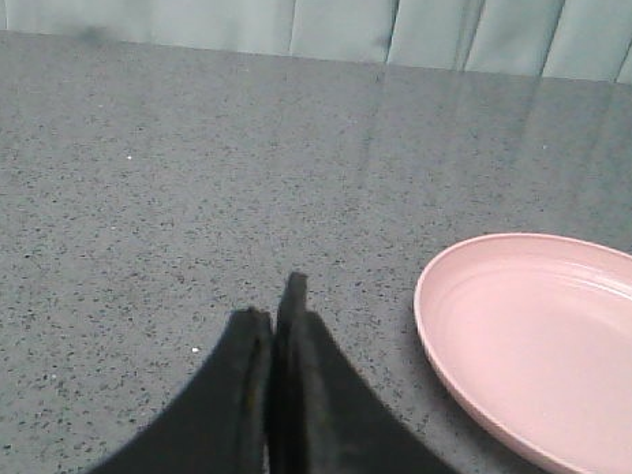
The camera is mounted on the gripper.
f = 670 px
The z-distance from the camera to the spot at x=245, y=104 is 642 mm.
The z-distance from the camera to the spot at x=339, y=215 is 493 mm.
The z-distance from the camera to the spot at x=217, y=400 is 86 mm.
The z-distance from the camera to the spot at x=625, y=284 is 435 mm.
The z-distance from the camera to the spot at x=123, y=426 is 311 mm.
